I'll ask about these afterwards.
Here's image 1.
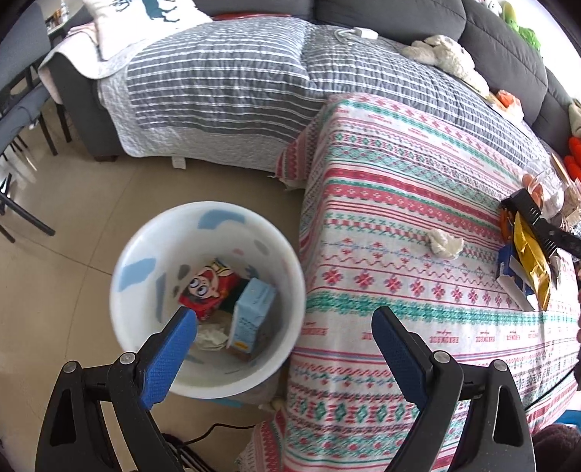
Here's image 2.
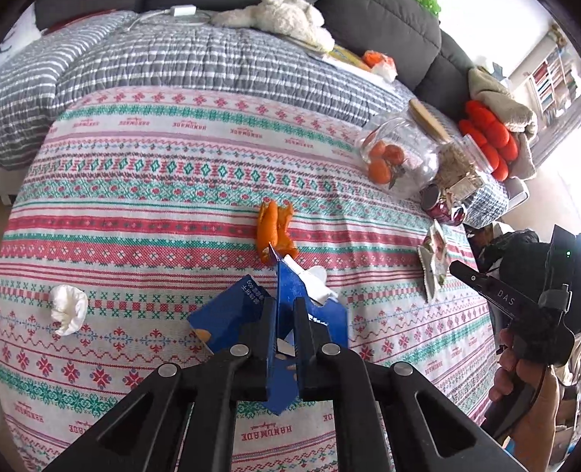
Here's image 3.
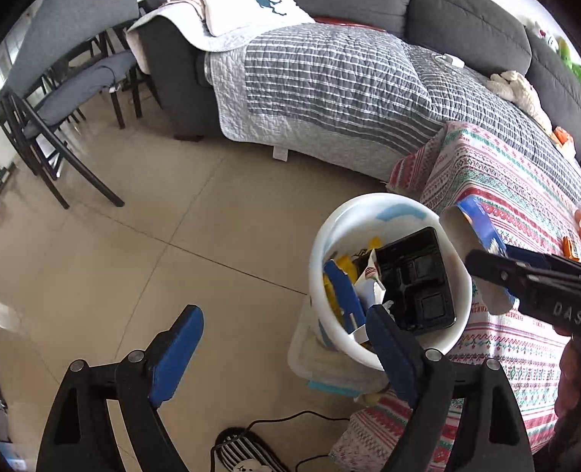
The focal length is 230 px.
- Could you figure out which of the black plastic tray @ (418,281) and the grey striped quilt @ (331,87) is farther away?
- The grey striped quilt is more distant.
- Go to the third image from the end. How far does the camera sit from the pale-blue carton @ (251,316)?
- It's 23.9 centimeters away.
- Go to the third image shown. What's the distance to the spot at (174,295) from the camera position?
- Roughly 48.6 centimeters from the viewpoint.
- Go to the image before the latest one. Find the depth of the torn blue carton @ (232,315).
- Maybe 12.6 centimeters.
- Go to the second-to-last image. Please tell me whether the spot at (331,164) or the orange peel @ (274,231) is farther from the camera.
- the spot at (331,164)
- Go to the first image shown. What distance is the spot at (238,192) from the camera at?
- Approximately 60.9 centimeters.
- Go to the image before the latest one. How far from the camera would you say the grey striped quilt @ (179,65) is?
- Close to 24.2 centimeters.
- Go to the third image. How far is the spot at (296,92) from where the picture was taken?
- Looks like 45.5 centimeters.
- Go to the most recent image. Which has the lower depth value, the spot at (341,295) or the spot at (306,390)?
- The closer one is the spot at (341,295).
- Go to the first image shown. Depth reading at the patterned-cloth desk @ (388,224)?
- Looks like 22.1 centimeters.
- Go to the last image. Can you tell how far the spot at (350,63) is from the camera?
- 36.9 centimeters or so.
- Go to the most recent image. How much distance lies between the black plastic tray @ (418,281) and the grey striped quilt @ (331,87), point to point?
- Straight line: 41.9 centimeters.
